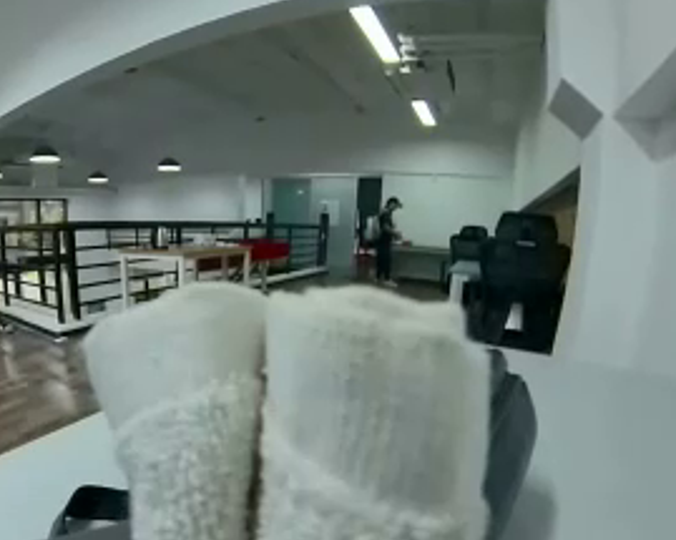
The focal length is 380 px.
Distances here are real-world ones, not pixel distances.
If I drew a straight line from point (604,254) to point (531,38), how long would it be? A rough figure will do. 2.9 meters
Which is closer to the camera if you compare point (604,254) and point (518,219)? Point (604,254)
How far off is point (81,41) from whoever took this picture? A rough figure will do. 2.4 meters
If I'm looking through this camera, how far away is point (506,139)? A rough figure will do. 5.7 meters
